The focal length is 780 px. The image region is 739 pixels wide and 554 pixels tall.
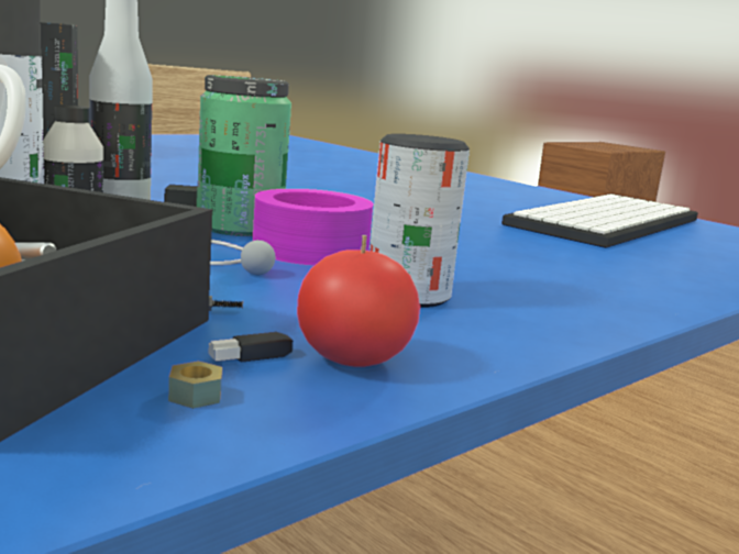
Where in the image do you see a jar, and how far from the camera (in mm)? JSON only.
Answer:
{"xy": [241, 147], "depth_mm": 723}

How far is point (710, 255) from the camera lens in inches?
34.01

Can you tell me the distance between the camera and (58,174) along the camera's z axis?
676mm

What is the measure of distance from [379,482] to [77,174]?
0.440 m

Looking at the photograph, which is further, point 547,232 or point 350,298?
point 547,232

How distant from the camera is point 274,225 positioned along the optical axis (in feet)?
2.205

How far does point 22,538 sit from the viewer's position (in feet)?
0.898

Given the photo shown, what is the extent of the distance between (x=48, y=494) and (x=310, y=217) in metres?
0.391

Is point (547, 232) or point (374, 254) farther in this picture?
point (547, 232)

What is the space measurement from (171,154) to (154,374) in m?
0.911

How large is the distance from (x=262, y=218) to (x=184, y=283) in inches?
8.61

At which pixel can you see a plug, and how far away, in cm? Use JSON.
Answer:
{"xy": [252, 346], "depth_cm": 44.8}

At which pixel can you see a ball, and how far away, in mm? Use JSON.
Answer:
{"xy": [257, 257], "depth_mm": 611}

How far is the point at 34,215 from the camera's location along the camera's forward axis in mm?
523

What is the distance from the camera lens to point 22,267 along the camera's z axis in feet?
1.094

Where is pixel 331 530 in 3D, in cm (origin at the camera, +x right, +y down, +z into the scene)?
(-7.7, 50.9, 156.3)

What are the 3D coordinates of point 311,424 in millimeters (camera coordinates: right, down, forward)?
(-28, 72, 381)

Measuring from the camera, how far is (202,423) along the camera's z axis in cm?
37.1

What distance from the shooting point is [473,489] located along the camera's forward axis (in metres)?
1.770
